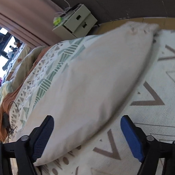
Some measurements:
Tell me the distance between the camera and the white nightstand seen at <78, 20>.
[a] 22.3 in
[b] 41.6 in
=> [b]
By what amount is the point at <93, 18> deeper than the point at <100, 80>?
[a] 72.5 in
[b] 135.4 in
[c] 38.9 in
[d] 20.8 in
=> [c]
Estimate how far from the lens the point at <143, 31> is.
[a] 11.2 in
[b] 6.2 in
=> [b]
What's the 3D distance the point at <111, 16> to the white nightstand seen at <78, 20>?
[a] 11.5 in
[b] 16.4 in
=> [b]
